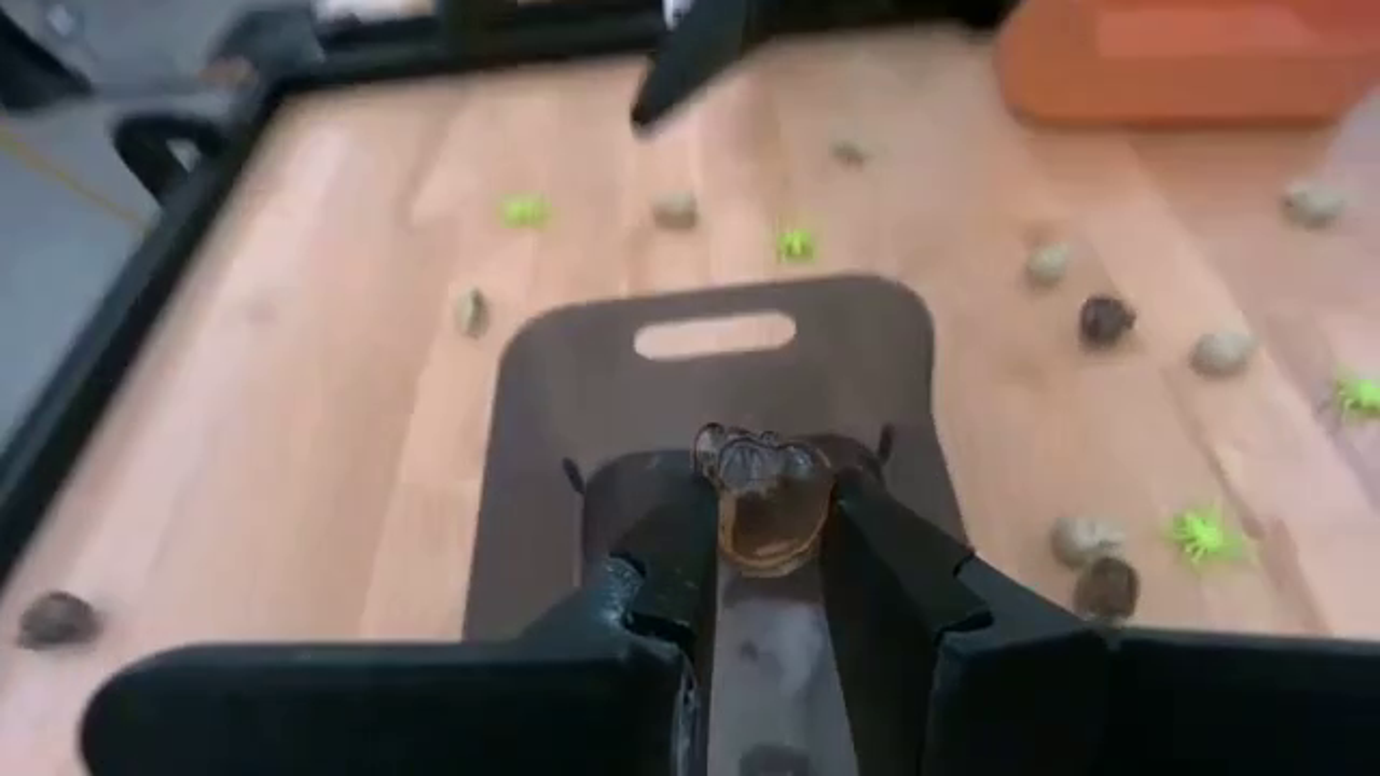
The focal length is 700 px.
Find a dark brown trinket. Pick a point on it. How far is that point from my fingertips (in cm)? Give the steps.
Where the fingertips would meet: pixel (760, 517), depth ≈ 11.0 cm
Dark brown trinket: pixel (1105, 320), depth ≈ 30.1 cm
Ahead = object depth - fingertip depth = 30.1 - 11.0 = 19.1 cm
Right of the fingertips ≈ 16.7 cm
Down from the fingertips ≈ -5.2 cm
Distance = √(ahead² + right² + down²) = √(19.1² + 16.7² + (-5.2)²) = 25.9 cm
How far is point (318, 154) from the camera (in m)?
0.47
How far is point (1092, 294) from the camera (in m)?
0.33
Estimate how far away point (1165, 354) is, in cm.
30.1
